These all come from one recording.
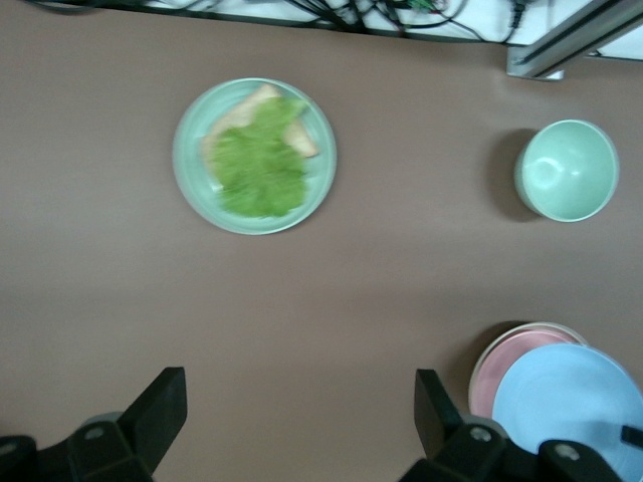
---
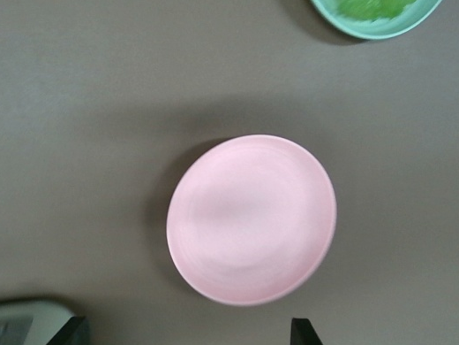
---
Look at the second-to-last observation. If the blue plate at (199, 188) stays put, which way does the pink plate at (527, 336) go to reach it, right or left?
Left
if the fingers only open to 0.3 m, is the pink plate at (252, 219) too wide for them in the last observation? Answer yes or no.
No
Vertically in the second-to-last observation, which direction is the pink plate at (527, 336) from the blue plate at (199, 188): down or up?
Down
